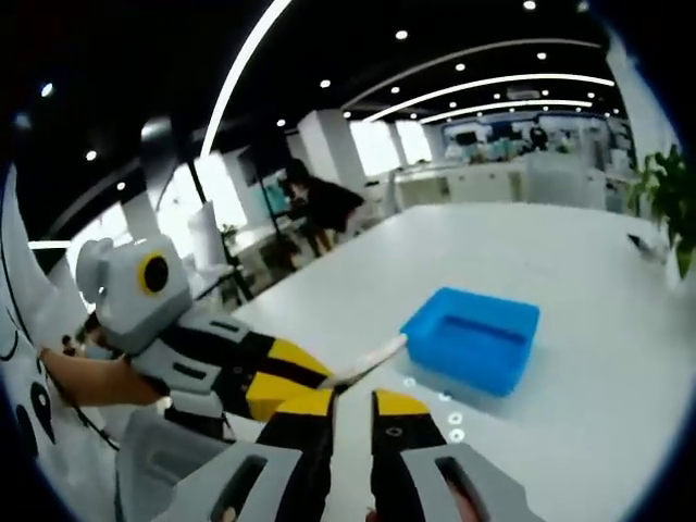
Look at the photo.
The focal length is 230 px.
(1) how far is the point at (434, 213) from the point at (457, 188) in real life
Tell me briefly.
Solution: Looks like 70.6 inches.
(2) between the point at (488, 401) and the point at (170, 250) which is further from camera
Answer in a sentence.
Solution: The point at (488, 401) is deeper.
(3) Camera distance of the point at (434, 213)? Tell me briefly.
Solution: 36.4 inches.
(4) So how far away from us is the point at (369, 110) in this picture? Tell me briefly.
Solution: Roughly 156.2 inches.
(5) Does the gap between the lens and the point at (457, 188) exceed 200 inches? Return a boolean.
Solution: False
